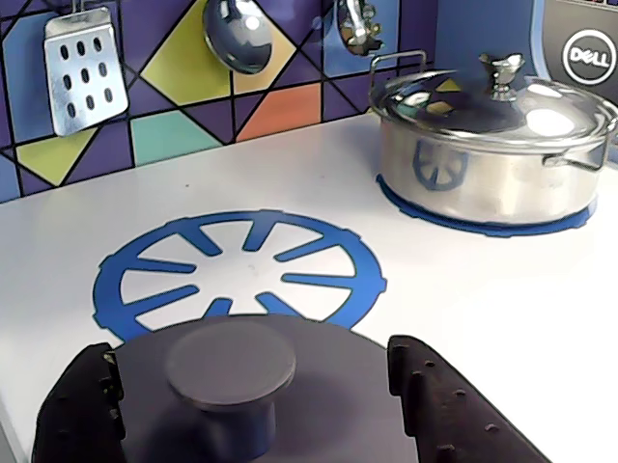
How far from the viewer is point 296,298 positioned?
0.194 metres

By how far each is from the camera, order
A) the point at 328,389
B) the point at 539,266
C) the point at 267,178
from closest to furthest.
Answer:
the point at 328,389 → the point at 539,266 → the point at 267,178

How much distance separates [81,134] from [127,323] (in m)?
0.131

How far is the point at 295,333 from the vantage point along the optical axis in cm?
16.9

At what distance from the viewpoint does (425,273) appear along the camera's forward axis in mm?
209

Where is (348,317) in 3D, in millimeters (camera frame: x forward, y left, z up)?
(185, -5, -26)

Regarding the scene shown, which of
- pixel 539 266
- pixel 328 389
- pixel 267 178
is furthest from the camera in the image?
pixel 267 178

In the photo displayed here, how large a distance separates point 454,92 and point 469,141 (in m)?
0.050

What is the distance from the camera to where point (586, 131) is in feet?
0.748

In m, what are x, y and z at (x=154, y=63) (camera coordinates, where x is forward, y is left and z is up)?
(0.286, 0.081, 0.076)

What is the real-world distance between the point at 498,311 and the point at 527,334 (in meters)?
0.013

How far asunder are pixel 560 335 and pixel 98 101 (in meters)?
0.200

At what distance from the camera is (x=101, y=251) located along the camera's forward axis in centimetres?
22.4

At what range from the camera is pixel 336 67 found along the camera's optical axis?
34.7 cm

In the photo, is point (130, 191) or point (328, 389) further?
point (130, 191)

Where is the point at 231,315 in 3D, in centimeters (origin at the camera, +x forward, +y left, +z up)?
(18.5, 2.9, -2.6)

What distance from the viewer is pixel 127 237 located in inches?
9.21

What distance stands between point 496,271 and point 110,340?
0.123 meters

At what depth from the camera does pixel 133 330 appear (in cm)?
17.9

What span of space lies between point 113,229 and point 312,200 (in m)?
0.081

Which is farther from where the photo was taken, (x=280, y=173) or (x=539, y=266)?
(x=280, y=173)

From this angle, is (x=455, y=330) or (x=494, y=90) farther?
(x=494, y=90)

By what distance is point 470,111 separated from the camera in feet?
0.795
